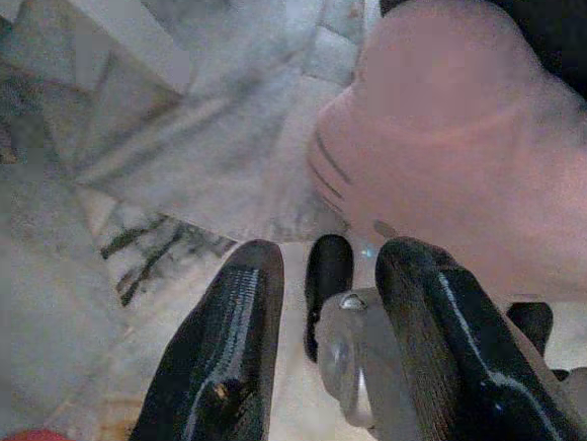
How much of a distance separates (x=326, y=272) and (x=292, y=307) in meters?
0.104

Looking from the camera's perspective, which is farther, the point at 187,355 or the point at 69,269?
the point at 69,269

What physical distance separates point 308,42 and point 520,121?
1.431ft

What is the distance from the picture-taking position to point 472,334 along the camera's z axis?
6.1cm

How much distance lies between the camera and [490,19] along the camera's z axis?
281 millimetres

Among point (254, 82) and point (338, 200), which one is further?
point (254, 82)

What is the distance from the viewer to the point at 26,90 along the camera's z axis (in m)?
0.682

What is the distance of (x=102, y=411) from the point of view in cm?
67.7

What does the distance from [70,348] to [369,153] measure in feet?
1.965

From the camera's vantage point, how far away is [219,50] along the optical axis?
0.655 m

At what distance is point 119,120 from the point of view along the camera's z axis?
67.7cm

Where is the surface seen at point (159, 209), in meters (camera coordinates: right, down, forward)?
(-0.218, -0.019, 0.675)

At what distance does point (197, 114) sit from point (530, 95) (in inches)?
19.85

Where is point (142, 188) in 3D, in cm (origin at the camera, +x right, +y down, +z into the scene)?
(-24.7, -5.4, 67.7)

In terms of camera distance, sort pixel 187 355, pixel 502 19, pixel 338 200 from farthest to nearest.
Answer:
1. pixel 338 200
2. pixel 502 19
3. pixel 187 355

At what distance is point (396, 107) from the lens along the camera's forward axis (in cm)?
33.0

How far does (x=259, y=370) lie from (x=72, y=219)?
0.718 m

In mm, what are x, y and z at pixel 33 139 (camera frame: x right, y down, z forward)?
(-427, -134, 685)

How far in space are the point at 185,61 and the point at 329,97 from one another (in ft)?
0.749

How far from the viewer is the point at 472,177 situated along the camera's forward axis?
33.1 cm

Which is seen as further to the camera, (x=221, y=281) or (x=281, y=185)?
(x=281, y=185)

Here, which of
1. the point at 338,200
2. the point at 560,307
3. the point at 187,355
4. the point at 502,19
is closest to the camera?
the point at 187,355

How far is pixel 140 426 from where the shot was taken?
0.186 feet
